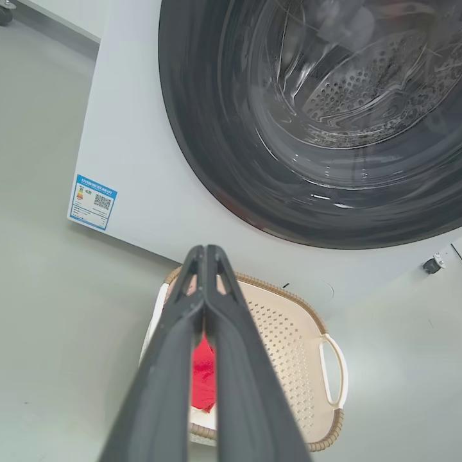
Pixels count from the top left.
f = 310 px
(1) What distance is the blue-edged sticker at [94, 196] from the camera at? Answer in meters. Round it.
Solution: 0.53 meters
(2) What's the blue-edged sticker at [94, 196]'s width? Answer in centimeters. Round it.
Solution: 7 centimeters
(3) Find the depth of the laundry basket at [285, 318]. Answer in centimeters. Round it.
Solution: 55 centimeters
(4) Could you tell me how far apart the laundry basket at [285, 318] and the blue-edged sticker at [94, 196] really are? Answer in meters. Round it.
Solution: 0.39 meters
